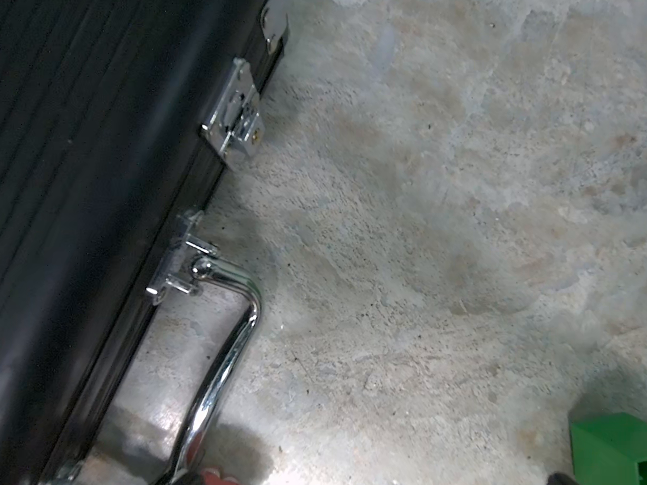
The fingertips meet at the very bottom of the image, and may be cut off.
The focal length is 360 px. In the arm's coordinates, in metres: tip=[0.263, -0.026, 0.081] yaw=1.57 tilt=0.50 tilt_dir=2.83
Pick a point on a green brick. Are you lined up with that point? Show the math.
Green brick: pixel (636, 466)
Going straight down, the gripper lands at: (349, 395)
Offset right in the picture ≈ 0.116 m
Offset up in the picture ≈ -0.022 m
Picture right, in the arm's axes = (cos(yaw), sin(yaw)) = (cos(1.57), sin(1.57)) = (0.001, 1.000)
Picture up, in the arm's axes = (-sin(yaw), cos(yaw)) = (-1.000, 0.001)
Move = offset right · picture right + offset up · picture up = 0.116 · (0.001, 1.000) + (-0.022) · (-1.000, 0.001) = (0.022, 0.116) m
Target = tip + move = (0.263, -0.026) + (0.022, 0.116) = (0.285, 0.090) m
Distance to move = √(0.022² + 0.116²) = 0.118 m
Lined up (within 0.02 m)? 0.118 ≥ 0.02, so no
